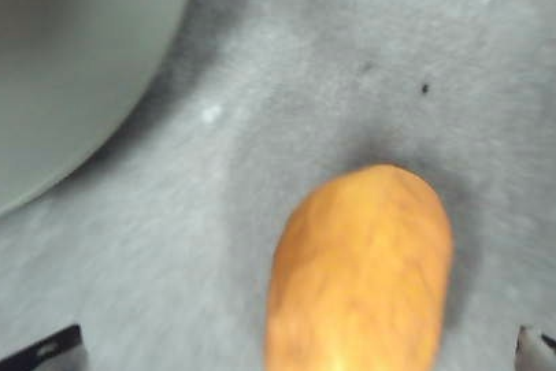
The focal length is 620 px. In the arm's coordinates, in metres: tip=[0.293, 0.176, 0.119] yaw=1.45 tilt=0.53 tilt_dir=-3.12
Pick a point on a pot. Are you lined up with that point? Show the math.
Pot: pixel (21, 60)
Going straight down, the gripper lands at: (315, 335)
Error right in the picture ~ -0.076 m
Error up in the picture ~ 0.070 m
Picture right, in the arm's axes = (cos(yaw), sin(yaw)) = (cos(1.45), sin(1.45)) = (0.121, 0.993)
Picture up, in the arm's axes = (-sin(yaw), cos(yaw)) = (-0.993, 0.121)
Move = error right * picture right + error up * picture up = -0.076 * (0.121, 0.993) + 0.070 * (-0.993, 0.121) = (-0.079, -0.067) m
Goal = tip + move = (0.293, 0.176) + (-0.079, -0.067) = (0.214, 0.109) m
Distance to move = sqrt((-0.079)**2 + (-0.067)**2) = 0.104 m
Lined up (within 0.02 m)? 0.104 >= 0.02, so no
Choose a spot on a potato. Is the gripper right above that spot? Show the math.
Potato: pixel (360, 304)
Going straight down, the gripper lands at: (315, 335)
Error right in the picture ~ 0.013 m
Error up in the picture ~ 0.010 m
Picture right, in the arm's axes = (cos(yaw), sin(yaw)) = (cos(1.45), sin(1.45)) = (0.121, 0.993)
Picture up, in the arm's axes = (-sin(yaw), cos(yaw)) = (-0.993, 0.121)
Move = error right * picture right + error up * picture up = 0.013 * (0.121, 0.993) + 0.010 * (-0.993, 0.121) = (-0.008, 0.014) m
Goal = tip + move = (0.293, 0.176) + (-0.008, 0.014) = (0.285, 0.190) m
Distance to move = sqrt((-0.008)**2 + 0.014**2) = 0.016 m
Lined up (within 0.02 m)? 0.016 < 0.02, so yes
